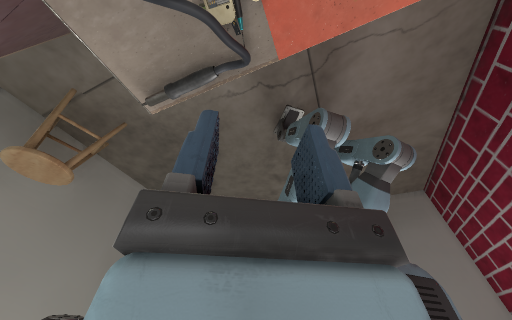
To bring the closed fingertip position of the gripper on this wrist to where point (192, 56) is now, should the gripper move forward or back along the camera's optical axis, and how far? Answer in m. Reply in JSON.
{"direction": "forward", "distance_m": 0.217}

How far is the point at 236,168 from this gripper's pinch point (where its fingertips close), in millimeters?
1476

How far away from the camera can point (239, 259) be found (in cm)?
5.6

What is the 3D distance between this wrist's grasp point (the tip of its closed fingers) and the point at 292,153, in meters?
1.340

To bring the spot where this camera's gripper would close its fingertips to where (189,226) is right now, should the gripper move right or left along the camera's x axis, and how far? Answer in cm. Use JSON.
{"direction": "left", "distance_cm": 2.4}

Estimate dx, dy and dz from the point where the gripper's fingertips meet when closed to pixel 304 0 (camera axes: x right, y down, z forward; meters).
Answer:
(0.072, -0.230, 0.153)

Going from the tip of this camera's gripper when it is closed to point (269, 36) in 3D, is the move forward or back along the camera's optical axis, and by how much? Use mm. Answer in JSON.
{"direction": "forward", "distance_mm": 190}

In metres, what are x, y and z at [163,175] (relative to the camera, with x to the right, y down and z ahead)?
(-0.853, 0.143, 1.701)

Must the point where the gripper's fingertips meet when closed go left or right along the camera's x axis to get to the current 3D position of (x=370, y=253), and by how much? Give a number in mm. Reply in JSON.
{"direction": "right", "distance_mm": 36}

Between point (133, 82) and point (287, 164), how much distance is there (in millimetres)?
1274

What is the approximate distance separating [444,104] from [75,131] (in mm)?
2465

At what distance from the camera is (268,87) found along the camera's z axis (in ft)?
3.489

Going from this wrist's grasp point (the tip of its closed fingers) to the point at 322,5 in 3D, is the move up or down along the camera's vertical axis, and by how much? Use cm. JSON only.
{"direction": "up", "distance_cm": 22.5}

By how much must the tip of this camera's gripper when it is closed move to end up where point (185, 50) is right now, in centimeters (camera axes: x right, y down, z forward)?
(-13.3, -18.7, 21.0)

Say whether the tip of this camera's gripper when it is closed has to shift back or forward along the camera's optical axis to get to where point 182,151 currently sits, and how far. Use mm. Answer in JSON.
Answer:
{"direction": "back", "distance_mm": 44}

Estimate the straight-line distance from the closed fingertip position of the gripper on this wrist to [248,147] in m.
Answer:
1.284

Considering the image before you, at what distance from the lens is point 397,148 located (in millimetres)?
740

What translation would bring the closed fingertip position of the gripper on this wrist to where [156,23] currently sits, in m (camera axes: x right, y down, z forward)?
(-0.171, -0.216, 0.182)

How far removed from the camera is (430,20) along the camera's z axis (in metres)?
0.817

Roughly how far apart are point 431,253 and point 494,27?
1471 mm
